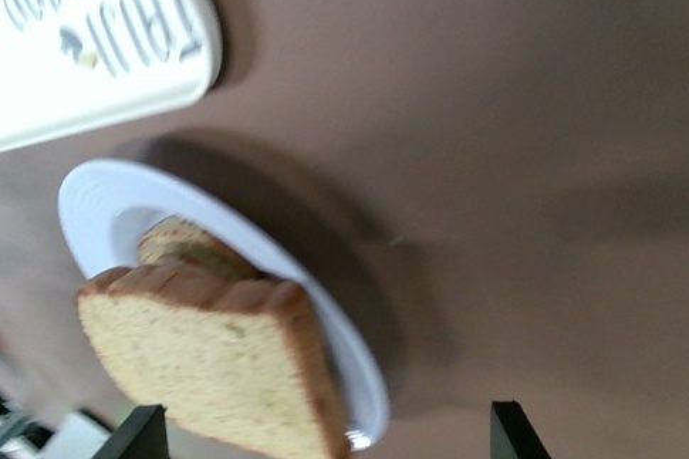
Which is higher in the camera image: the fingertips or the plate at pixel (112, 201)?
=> the plate at pixel (112, 201)
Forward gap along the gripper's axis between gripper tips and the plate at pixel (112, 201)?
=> 13.3 cm
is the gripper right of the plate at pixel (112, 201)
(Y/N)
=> Y
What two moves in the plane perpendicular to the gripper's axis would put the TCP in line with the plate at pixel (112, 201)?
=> 12.2 cm left, 5.0 cm up
